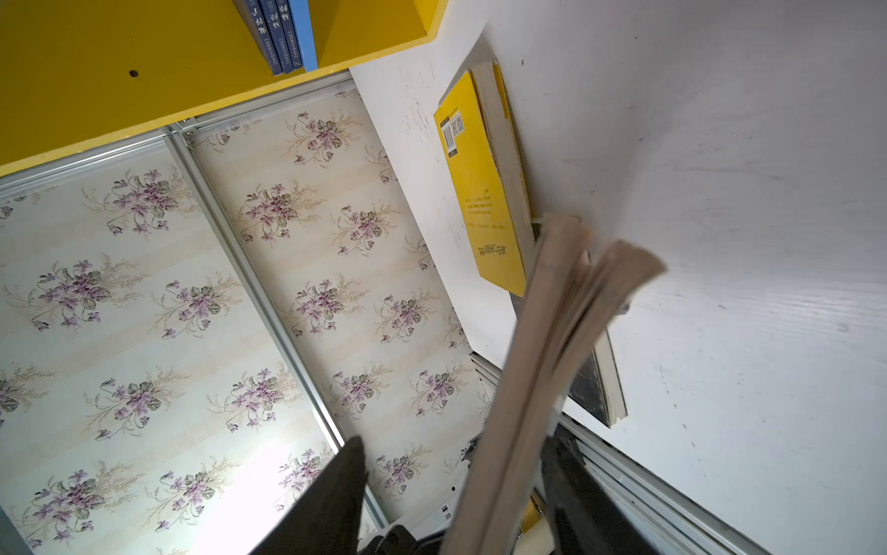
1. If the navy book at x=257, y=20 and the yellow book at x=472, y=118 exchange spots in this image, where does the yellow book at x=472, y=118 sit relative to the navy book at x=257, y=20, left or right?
left
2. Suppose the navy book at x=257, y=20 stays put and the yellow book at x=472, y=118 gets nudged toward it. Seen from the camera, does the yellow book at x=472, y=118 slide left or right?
left
